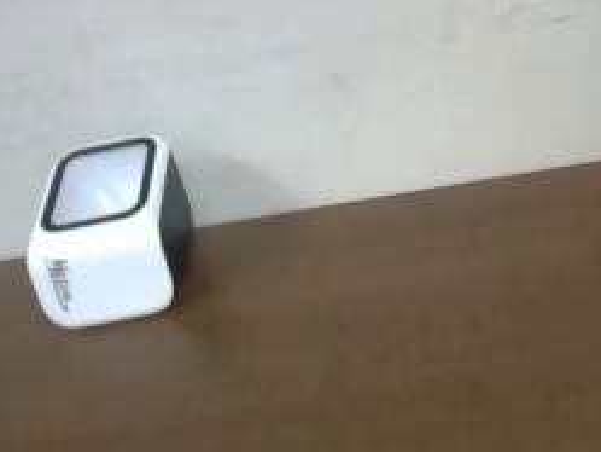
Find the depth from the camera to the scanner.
About 0.542 m
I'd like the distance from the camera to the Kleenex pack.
Not found
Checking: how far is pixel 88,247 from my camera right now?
About 0.542 m
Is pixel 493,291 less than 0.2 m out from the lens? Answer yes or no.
No
